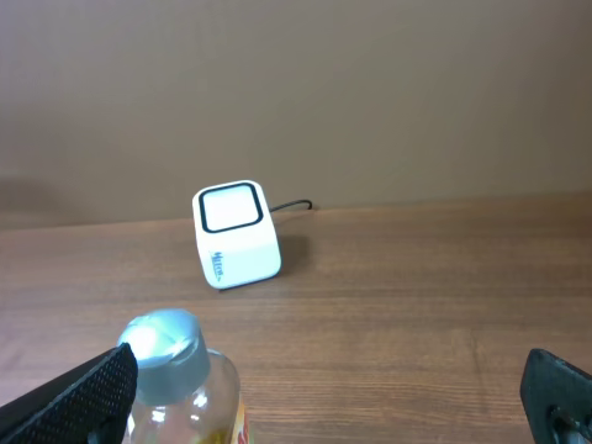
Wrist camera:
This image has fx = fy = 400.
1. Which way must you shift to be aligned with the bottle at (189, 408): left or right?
left
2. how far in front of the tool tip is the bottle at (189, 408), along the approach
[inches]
1.5
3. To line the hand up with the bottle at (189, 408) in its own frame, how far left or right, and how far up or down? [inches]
left 2.1 / down 2.4
